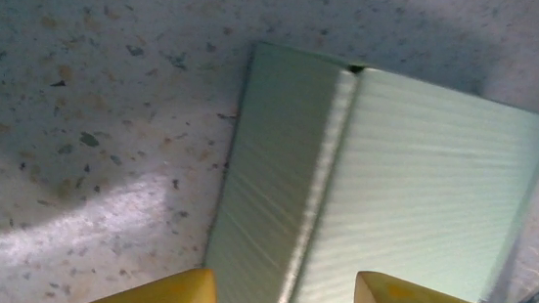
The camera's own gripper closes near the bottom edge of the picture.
Horizontal alignment with the box near (407, 200) requires moving which way, left or right? Use a full sentence.
The box near (407, 200) is positioned to the gripper's right.

How far forward must the end effector still travel before its fingertips come level with the box near (407, 200)? Use a full sentence.
For the fingertips to be even with the box near (407, 200), the arm must advance 0.031 m.

